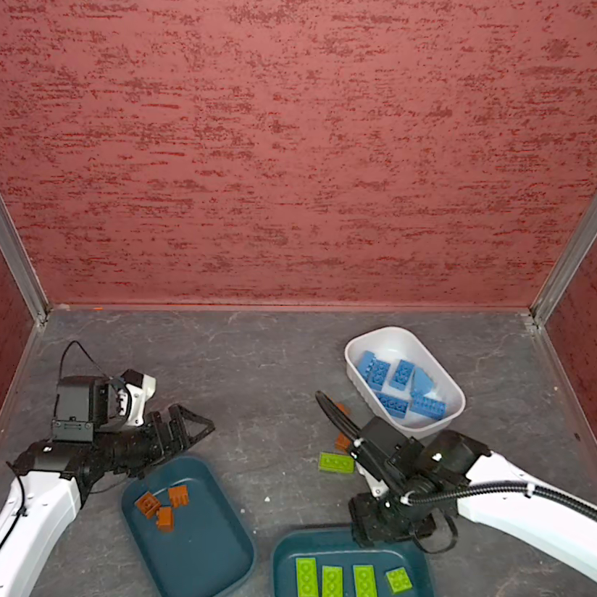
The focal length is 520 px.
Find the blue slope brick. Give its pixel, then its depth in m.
(421, 382), 1.109 m
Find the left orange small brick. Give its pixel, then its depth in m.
(150, 506), 0.904 m
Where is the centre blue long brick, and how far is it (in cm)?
(400, 377), 109.9 cm
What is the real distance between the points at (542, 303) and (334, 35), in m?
0.790
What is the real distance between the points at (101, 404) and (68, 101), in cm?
57.2
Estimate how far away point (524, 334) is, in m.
1.221
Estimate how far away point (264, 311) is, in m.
1.262
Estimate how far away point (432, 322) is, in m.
1.242
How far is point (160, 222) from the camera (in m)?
1.095
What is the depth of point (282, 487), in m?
0.958
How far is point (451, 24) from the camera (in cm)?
81.3
